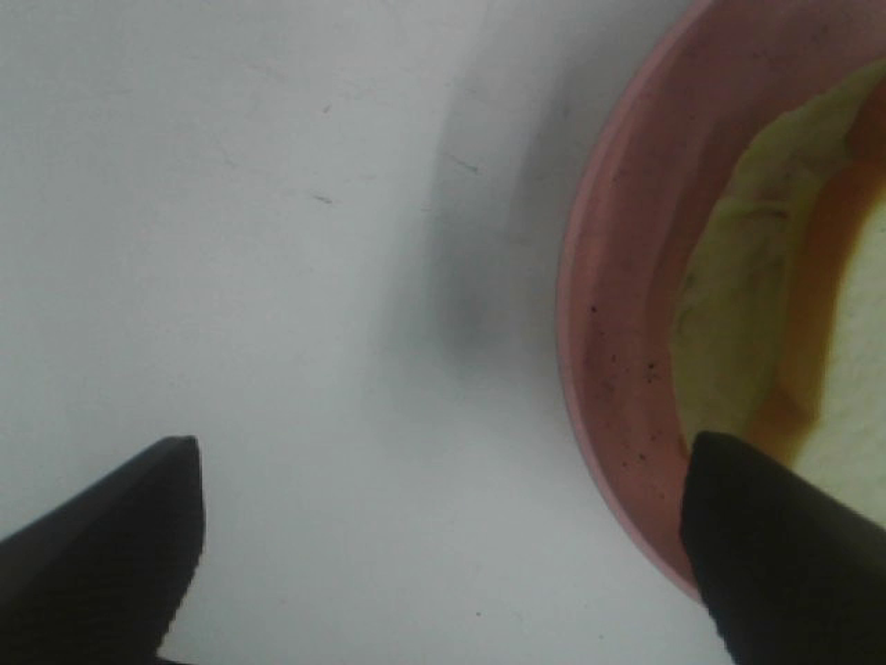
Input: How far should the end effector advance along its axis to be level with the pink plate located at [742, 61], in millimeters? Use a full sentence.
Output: Along the tool axis, the pink plate located at [742, 61] sits beyond the tool tip by 103 mm.
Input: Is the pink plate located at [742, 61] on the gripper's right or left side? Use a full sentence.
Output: Compared with the jaws, the pink plate located at [742, 61] is off to the right.
